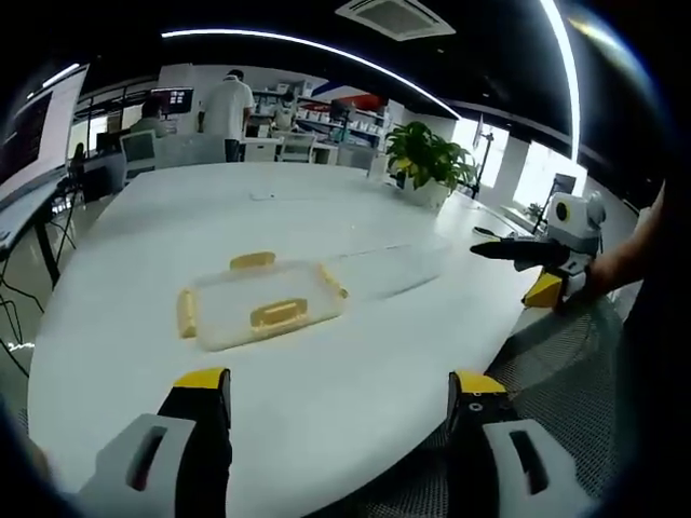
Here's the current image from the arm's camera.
The photo places pixel column 363, row 185 at a depth of 36.2 inches.
The distance from the camera to pixel column 364, row 395 is 7.2 inches.
Between pixel column 241, row 97 and pixel column 175, row 258, the one that comes first in depth is pixel column 175, row 258.
Pixel column 202, row 144 appears at a camera distance of 40.8 inches.
